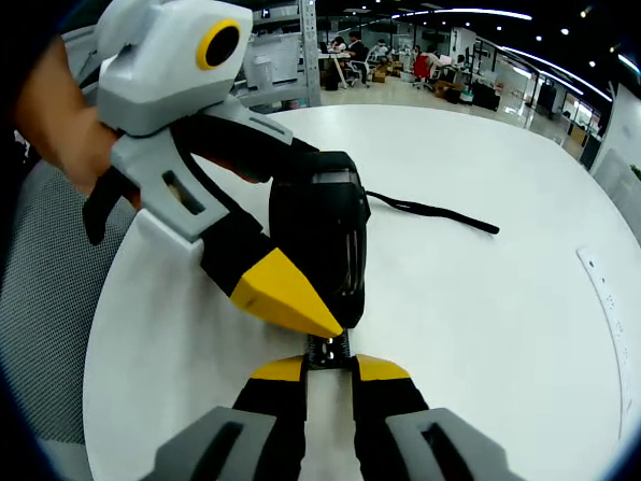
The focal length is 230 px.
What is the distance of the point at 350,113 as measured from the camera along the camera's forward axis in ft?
1.274

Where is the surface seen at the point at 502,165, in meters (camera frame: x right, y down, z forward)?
(0.283, -0.123, 0.258)

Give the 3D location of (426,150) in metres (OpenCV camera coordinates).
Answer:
(0.147, -0.129, 0.277)

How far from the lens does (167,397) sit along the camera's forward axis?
0.099 metres

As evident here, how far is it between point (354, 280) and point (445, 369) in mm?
84

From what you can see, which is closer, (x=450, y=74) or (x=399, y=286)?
(x=399, y=286)

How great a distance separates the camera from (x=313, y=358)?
0.107 metres

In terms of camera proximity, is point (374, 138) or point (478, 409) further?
point (374, 138)

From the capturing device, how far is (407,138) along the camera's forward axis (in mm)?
303

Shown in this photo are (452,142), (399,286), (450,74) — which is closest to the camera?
(399,286)

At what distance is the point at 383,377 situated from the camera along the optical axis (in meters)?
0.077

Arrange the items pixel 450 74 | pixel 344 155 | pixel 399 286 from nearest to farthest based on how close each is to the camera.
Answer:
pixel 344 155, pixel 399 286, pixel 450 74

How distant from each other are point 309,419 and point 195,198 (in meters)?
0.123

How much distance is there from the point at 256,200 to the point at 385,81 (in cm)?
503.8

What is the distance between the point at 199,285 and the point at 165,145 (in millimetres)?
114

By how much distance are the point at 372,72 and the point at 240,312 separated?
480.1 centimetres

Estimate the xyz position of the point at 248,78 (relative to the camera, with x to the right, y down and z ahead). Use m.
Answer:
(-0.353, -0.784, 0.853)

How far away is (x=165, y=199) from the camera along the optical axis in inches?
2.81

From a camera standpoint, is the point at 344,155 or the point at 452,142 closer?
the point at 344,155

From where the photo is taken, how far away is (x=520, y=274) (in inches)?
5.45

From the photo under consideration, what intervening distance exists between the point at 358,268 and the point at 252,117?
121 millimetres

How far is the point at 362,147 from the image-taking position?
281mm

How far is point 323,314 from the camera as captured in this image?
0.285 ft
